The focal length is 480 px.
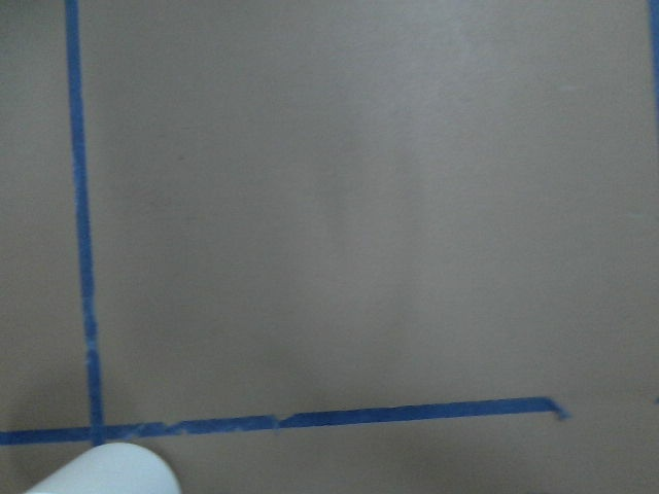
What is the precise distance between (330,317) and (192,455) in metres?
0.136

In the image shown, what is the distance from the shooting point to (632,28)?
0.322m

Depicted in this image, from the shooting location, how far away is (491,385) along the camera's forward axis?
32.2 centimetres

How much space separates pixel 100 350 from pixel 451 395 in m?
0.247

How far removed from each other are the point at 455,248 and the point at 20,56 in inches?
13.55

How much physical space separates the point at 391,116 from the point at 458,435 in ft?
0.732

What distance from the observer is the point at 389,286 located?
328 millimetres

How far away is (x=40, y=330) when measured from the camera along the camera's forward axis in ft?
1.116

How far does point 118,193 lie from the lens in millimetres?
339

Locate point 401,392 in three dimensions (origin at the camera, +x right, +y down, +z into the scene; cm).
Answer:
(4.8, 10.1, 32.5)

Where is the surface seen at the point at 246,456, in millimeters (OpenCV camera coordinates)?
(-58, 146, 329)

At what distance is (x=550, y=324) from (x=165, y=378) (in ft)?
0.877

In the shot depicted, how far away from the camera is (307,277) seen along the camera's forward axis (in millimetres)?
331

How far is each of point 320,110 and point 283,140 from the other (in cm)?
3.3

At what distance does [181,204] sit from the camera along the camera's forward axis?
33.7 centimetres

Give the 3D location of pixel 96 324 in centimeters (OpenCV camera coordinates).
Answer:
(-16.6, 5.6, 33.8)

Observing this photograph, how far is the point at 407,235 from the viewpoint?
328mm

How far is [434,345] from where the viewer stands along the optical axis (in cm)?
32.5
